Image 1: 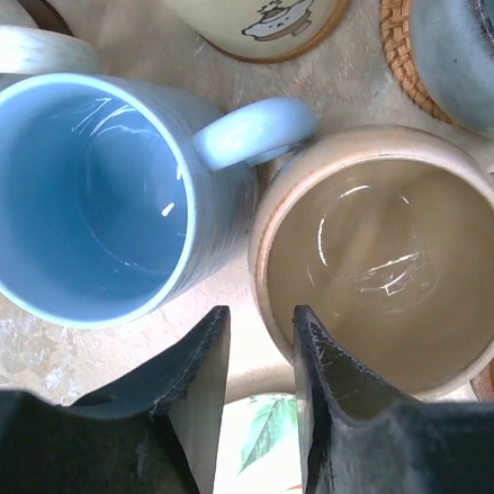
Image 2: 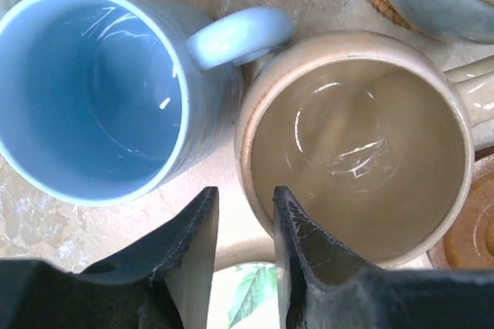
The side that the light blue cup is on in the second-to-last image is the left.
